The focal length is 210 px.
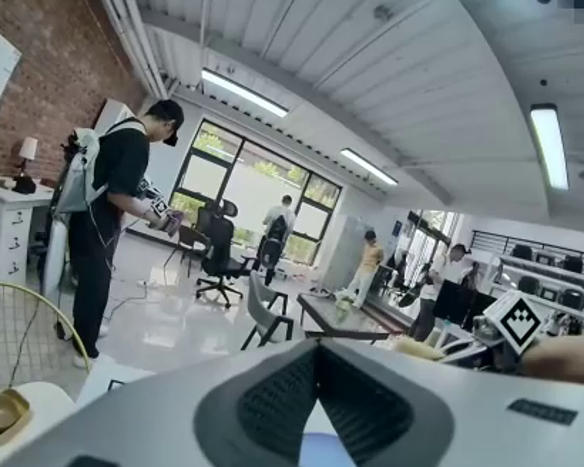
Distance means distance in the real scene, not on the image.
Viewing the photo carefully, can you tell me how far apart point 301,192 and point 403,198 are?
2260 millimetres

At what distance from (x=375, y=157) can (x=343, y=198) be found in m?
1.269

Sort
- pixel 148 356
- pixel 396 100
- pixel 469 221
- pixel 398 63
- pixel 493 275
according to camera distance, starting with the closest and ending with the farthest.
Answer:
pixel 148 356 < pixel 398 63 < pixel 396 100 < pixel 493 275 < pixel 469 221

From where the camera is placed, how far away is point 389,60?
1519 millimetres

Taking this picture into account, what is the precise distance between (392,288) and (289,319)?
12.980 feet

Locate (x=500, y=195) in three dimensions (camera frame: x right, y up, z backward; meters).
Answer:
(3.367, 0.642, -2.561)

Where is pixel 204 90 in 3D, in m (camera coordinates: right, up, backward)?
(-1.610, 2.549, -3.371)

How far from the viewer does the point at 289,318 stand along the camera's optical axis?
1.344 metres

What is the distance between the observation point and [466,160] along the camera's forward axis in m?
2.208

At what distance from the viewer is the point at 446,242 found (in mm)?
3896

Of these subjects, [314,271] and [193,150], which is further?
[314,271]

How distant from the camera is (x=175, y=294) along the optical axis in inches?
90.43

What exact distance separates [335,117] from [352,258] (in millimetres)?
3107

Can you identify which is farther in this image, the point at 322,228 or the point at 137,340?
the point at 322,228

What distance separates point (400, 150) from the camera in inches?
115.91

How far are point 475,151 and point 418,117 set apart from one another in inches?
34.54

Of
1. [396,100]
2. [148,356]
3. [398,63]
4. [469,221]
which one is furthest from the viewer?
[469,221]

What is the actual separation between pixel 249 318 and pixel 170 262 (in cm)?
163.2

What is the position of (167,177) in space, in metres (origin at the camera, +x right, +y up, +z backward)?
(-2.299, 1.029, -3.677)

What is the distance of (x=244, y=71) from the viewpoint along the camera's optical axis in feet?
8.295

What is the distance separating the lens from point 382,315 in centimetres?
401.1

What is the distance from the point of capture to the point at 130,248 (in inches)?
118.13

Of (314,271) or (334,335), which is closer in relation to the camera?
(334,335)
